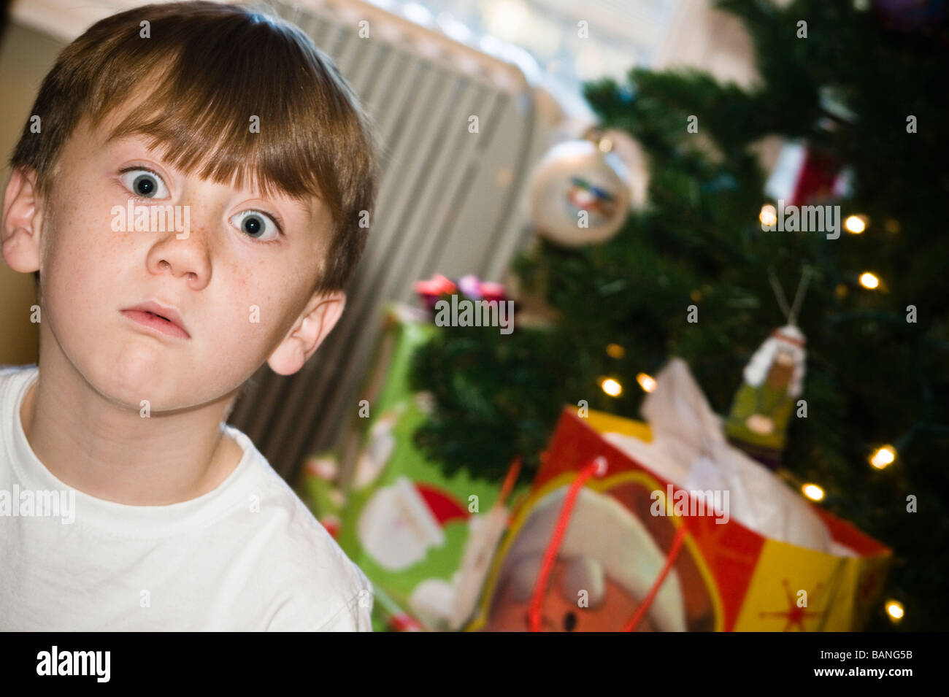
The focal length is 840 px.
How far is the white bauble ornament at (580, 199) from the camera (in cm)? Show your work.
Opposite edges: (579, 139), (579, 247)
Physical size ≈ 17.2 cm
Size in the image = 247 - 139 = 108 px
Distance from the camera = focal length × physical size / size in the image = 840 × 17.2 / 108 = 133.8 cm
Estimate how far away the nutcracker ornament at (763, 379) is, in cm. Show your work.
Opposite edges: (806, 265), (750, 456)
Physical size ≈ 20.7 cm
Size in the image = √((806 - 750)² + (456 - 265)²) = 199 px
Distance from the camera = focal length × physical size / size in the image = 840 × 20.7 / 199 = 87.4 cm
